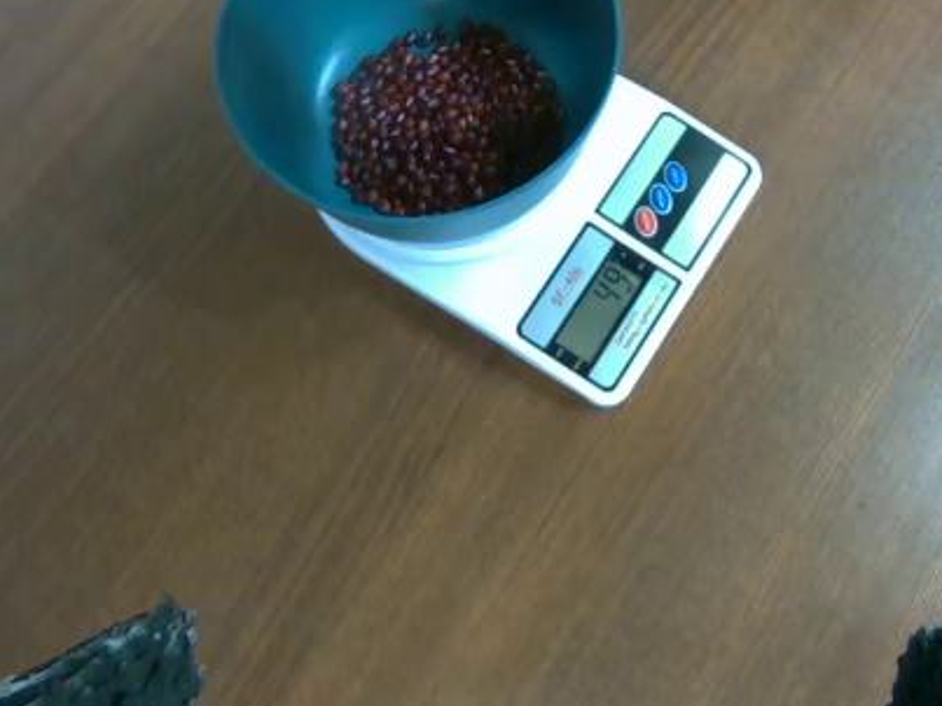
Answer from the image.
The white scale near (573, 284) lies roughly 0.293 meters from the fingertips.
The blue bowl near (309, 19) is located 0.354 meters from the end effector's fingertips.
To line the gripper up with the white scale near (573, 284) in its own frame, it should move 0.008 meters right and 0.044 meters down.
